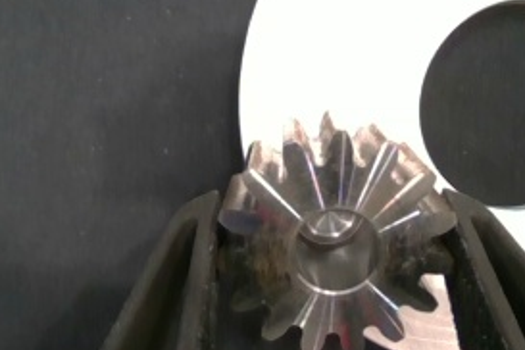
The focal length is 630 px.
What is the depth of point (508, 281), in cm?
9.8
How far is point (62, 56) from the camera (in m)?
0.15
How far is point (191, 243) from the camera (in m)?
0.11
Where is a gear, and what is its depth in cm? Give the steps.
Pixel: (335, 214)
Edge pixels: (224, 205), (444, 271)
Size in pixels = sqrt((444 - 224)^2 + (271 - 205)^2) = 230 px
True size: about 4.0 cm
Distance = focal length * true size / size in pixels = 630 * 4.0 / 230 = 11.0 cm
